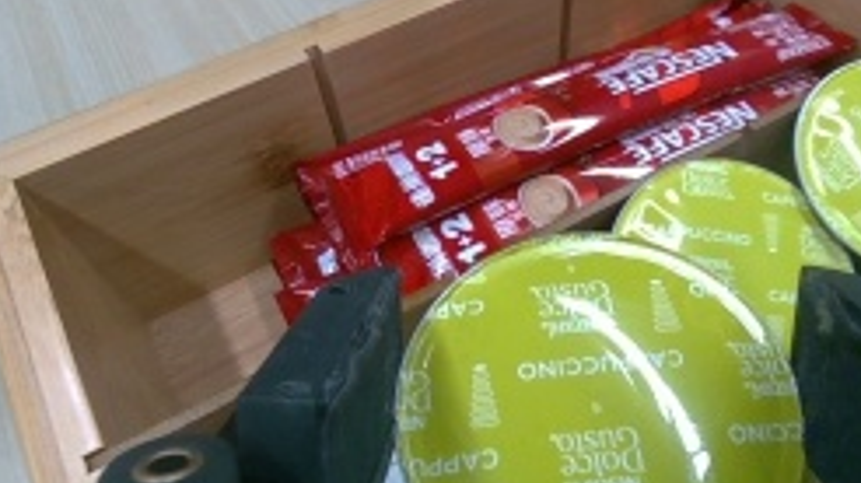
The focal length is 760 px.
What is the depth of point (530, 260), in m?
0.09
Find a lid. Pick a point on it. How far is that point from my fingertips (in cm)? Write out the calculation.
Where the fingertips would meet: pixel (590, 313), depth ≈ 11.2 cm
Lid: pixel (600, 453), depth ≈ 8.5 cm
Forward = object depth − fingertip depth = 8.5 − 11.2 = -2.7 cm
Right of the fingertips ≈ -0.1 cm
Down from the fingertips ≈ 1.4 cm
Distance = √(forward² + right² + down²) = √((-2.7)² + (-0.1)² + 1.4²) = 3.0 cm
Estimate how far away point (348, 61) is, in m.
0.18
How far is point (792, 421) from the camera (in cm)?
8.8
